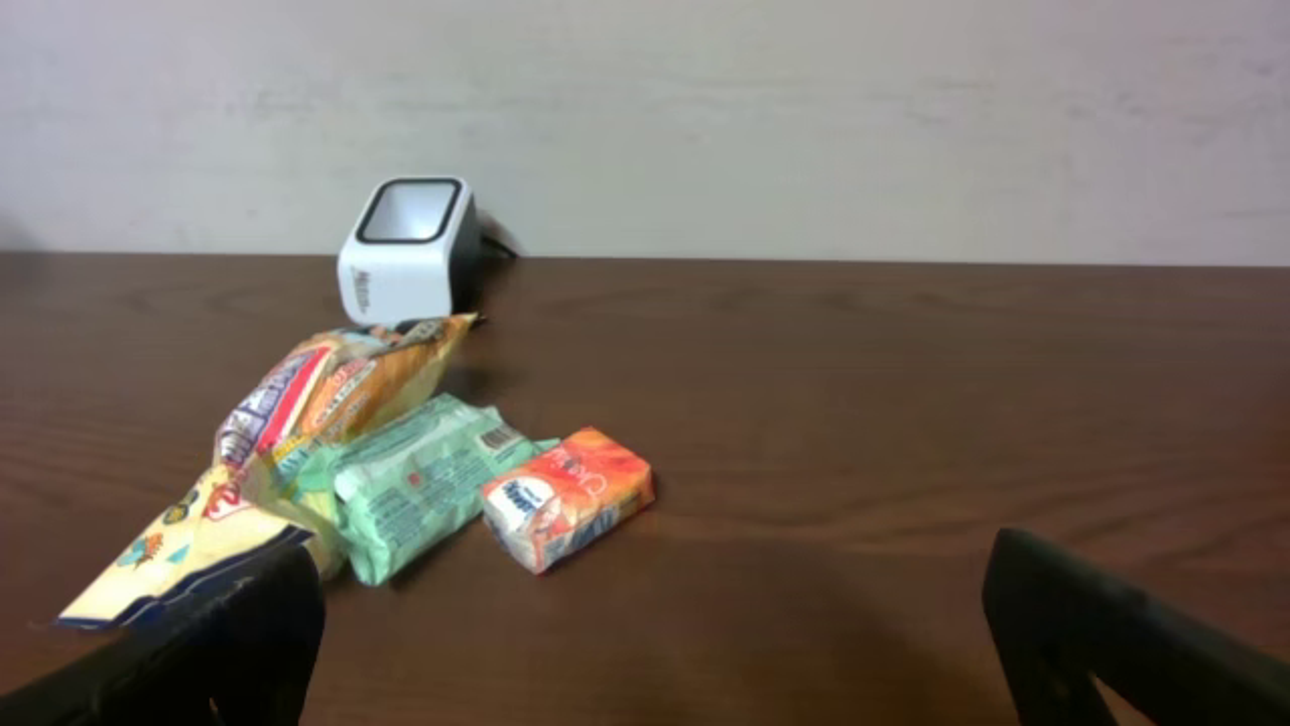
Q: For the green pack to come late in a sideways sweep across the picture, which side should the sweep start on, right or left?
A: Right.
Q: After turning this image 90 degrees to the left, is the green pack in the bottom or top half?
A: Bottom.
